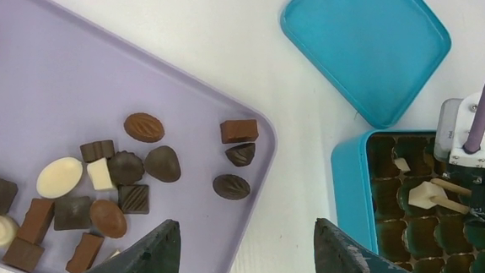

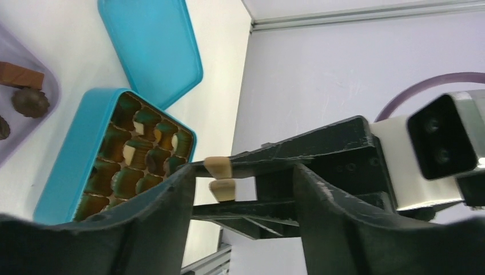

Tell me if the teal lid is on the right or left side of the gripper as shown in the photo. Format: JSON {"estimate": "left"}
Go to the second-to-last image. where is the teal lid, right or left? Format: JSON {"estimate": "right"}
